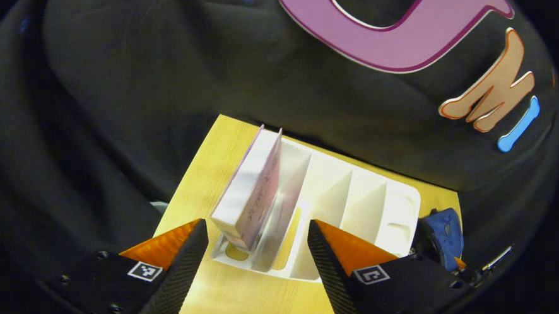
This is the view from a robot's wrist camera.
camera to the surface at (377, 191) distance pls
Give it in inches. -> About 15.0 in.
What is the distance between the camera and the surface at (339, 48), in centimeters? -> Maybe 25.7 cm.
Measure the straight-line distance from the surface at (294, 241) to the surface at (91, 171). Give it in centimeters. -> About 52.2 cm, straight-line.
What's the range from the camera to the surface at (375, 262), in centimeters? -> Roughly 8.7 cm.
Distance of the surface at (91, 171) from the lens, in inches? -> Its depth is about 13.1 in.
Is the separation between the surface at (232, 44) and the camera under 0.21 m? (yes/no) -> No.
